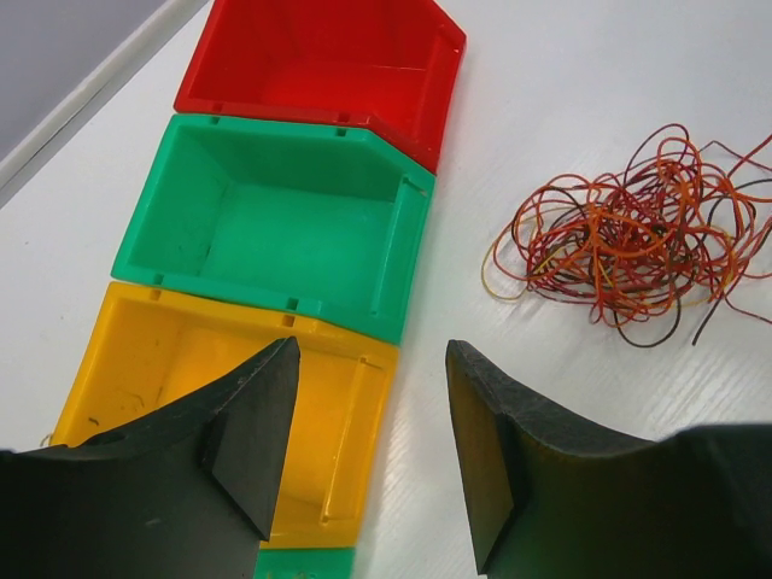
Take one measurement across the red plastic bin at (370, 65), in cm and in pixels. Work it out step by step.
Physical size ≈ 18.1 cm
Edge pixels: (204, 32), (452, 91)
Size in pixels = √((452 − 204)² + (91 − 32)²) = 255 px
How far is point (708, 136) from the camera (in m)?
0.332
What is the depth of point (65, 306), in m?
0.380
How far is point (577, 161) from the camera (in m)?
0.344
